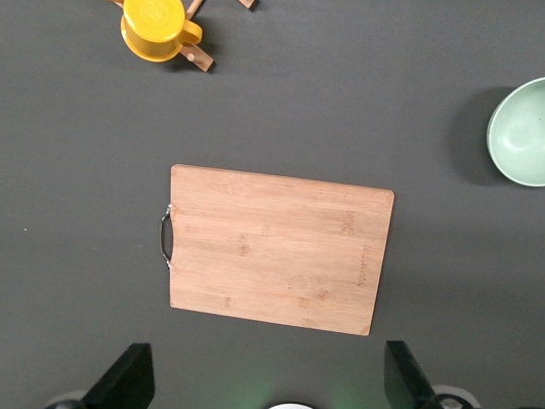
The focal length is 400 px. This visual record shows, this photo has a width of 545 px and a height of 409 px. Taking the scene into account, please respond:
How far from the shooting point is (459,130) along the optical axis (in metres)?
0.539

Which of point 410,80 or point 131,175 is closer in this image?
point 410,80

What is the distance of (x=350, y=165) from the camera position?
1.883ft

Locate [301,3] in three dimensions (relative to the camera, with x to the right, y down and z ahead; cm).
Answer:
(3.9, -26.8, 53.4)

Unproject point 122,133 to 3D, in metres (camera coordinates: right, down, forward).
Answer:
(-0.227, -0.107, 0.617)

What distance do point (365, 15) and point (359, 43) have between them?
0.114 feet

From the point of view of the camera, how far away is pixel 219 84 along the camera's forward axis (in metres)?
0.577

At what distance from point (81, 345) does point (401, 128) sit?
2.176 ft

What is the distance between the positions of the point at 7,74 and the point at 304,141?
0.458m

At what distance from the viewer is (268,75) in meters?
0.563

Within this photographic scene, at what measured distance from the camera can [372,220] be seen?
1.888 feet

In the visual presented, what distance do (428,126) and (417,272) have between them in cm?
21.9

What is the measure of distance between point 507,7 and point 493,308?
0.425 m

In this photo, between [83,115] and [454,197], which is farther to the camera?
[83,115]

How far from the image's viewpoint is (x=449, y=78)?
52.6cm

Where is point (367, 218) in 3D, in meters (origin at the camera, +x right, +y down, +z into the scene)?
(0.139, 0.021, 0.576)

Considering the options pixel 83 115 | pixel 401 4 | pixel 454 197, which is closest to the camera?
pixel 401 4

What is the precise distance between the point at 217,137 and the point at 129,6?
0.201 metres

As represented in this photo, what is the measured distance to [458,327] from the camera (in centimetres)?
60.6

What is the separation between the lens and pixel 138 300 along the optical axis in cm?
68.5

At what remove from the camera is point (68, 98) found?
0.616m

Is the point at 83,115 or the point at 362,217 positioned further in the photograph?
the point at 83,115

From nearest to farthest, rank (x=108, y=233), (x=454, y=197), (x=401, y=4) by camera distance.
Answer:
(x=401, y=4), (x=454, y=197), (x=108, y=233)
